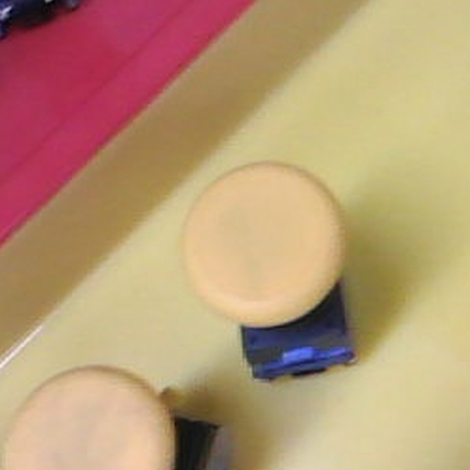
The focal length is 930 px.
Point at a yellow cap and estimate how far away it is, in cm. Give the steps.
Position in the image: (264, 239)
Edges: (264, 163), (264, 325)
Size in the image = 325 - 163 = 162 px
Real size: about 3.8 cm
Depth = focal length * real size / size in the image = 930 * 3.8 / 162 = 21.8 cm
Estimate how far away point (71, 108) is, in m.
0.309
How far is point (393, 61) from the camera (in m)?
0.300
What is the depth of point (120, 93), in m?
0.270
